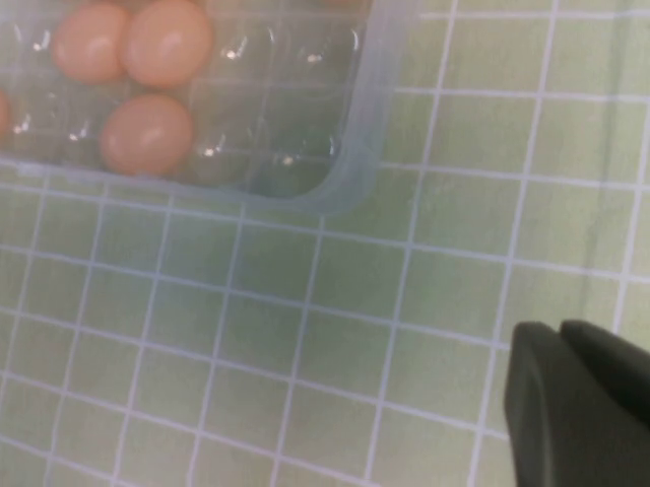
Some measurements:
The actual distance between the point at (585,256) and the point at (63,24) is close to 12.0 in.
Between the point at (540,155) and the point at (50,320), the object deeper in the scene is the point at (50,320).
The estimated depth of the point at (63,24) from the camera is 13.9 in.
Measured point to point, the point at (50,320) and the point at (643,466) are 14.8 in apart.
